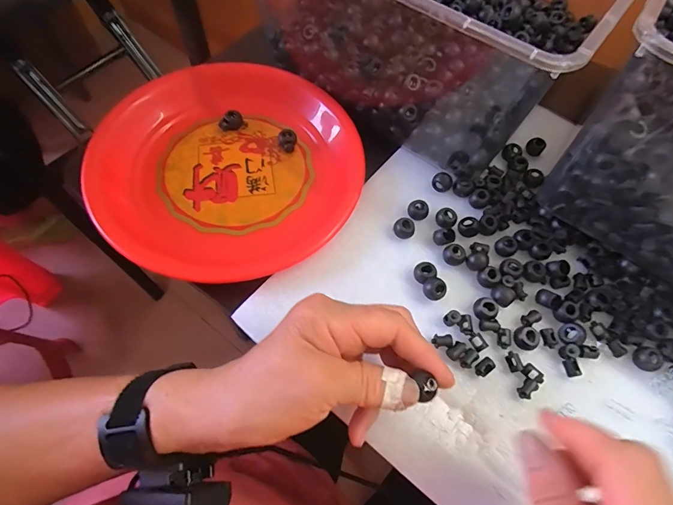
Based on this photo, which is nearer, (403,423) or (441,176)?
(403,423)

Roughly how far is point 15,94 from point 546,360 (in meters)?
0.811

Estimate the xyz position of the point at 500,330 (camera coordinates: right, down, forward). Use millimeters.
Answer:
(123, 58, 287)

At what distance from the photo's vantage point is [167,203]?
0.327 metres

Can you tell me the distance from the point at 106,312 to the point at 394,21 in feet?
3.290

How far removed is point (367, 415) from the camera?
238 millimetres

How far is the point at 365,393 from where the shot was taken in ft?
0.673

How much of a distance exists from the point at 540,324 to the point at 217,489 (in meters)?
0.252

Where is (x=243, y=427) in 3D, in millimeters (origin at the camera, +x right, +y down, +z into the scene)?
(-47, 88, 193)

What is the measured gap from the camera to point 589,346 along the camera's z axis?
0.936 ft

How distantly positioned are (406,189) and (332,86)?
0.127 metres

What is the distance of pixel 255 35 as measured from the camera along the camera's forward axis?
439mm

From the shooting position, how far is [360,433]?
9.16 inches

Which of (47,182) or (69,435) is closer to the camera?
(69,435)

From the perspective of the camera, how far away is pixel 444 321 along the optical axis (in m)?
0.292

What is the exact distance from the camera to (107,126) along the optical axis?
32.8cm

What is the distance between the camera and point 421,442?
10.12 inches

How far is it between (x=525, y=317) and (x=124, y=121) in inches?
14.65

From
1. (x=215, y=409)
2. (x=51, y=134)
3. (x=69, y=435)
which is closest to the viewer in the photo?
(x=215, y=409)

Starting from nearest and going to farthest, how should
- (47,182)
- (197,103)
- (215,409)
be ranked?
(215,409) < (197,103) < (47,182)

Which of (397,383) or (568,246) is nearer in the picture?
(397,383)

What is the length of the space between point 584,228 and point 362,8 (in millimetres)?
282

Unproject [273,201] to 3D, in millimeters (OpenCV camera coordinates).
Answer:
(-55, -45, 338)
